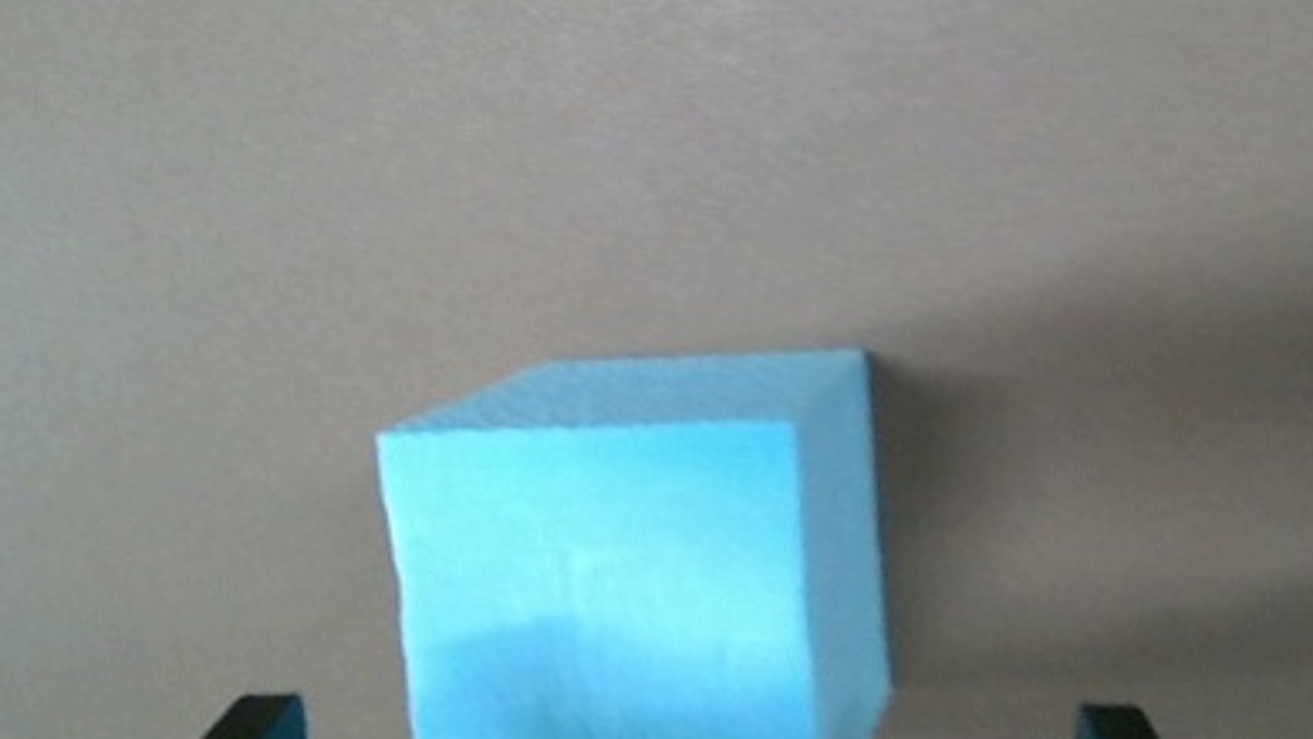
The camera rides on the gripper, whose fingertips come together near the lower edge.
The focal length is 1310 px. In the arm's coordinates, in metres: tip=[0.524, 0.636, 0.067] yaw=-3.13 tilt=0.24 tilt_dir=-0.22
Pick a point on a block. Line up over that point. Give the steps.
Block: at (639, 609)
Going straight down, the gripper lands at: (707, 722)
Gap right in the image: about -0.009 m
Gap up in the image: about 0.014 m
Image right, in the arm's axes = (cos(yaw), sin(yaw)) = (cos(-3.13), sin(-3.13)) = (-1.000, -0.012)
Image up, in the arm's axes = (-sin(yaw), cos(yaw)) = (0.012, -1.000)
Move = gap right * image right + gap up * image up = -0.009 * (-1.000, -0.012) + 0.014 * (0.012, -1.000) = (0.009, -0.014) m
Target = tip + move = (0.524, 0.636) + (0.009, -0.014) = (0.533, 0.622) m
Distance to move = sqrt(0.009^2 + (-0.014)^2) = 0.017 m
Lined up before moving (within 0.02 m)? 0.017 < 0.02, so yes
